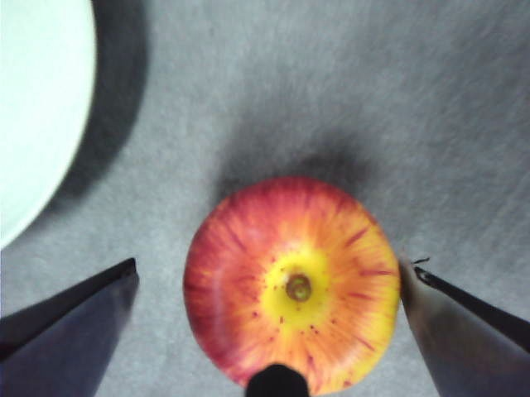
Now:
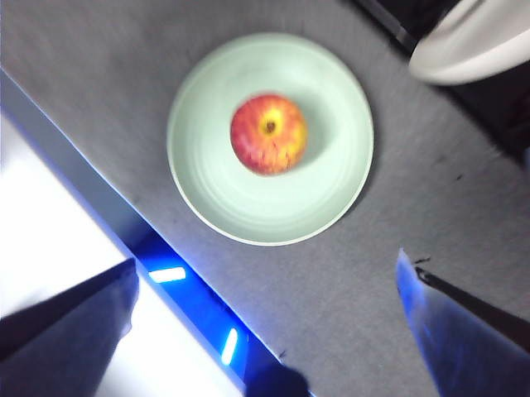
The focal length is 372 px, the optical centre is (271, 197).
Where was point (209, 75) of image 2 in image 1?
out of view
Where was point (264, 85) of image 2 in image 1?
out of view
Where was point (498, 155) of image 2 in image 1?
out of view
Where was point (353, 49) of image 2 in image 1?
out of view
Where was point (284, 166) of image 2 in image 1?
out of view
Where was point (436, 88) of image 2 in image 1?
out of view
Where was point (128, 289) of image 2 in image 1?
on the gripper
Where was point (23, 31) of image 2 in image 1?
out of view
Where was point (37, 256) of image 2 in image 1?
out of view
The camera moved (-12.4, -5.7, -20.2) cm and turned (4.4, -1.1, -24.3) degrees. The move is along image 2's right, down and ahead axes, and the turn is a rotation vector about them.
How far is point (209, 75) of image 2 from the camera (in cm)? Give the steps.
In image 1: out of view, so can't triangulate
Estimated depth ≈ 37.5 cm
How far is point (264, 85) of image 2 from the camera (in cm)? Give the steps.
In image 1: out of view, so can't triangulate
Estimated depth ≈ 38.6 cm
